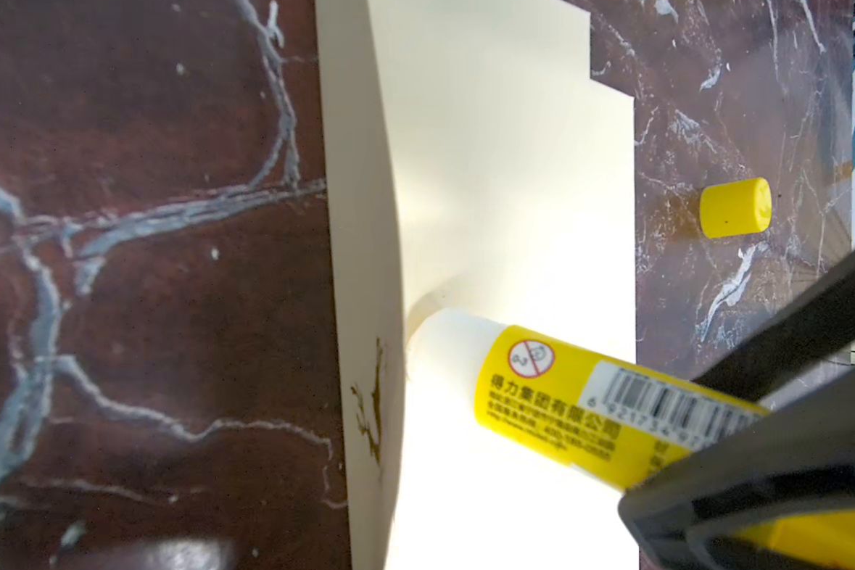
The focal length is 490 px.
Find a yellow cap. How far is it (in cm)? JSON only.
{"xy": [733, 208], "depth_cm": 24.5}
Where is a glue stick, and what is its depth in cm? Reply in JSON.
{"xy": [553, 393], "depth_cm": 10.2}
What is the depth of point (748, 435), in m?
0.070
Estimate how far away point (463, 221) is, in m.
0.142
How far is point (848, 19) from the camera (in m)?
0.484
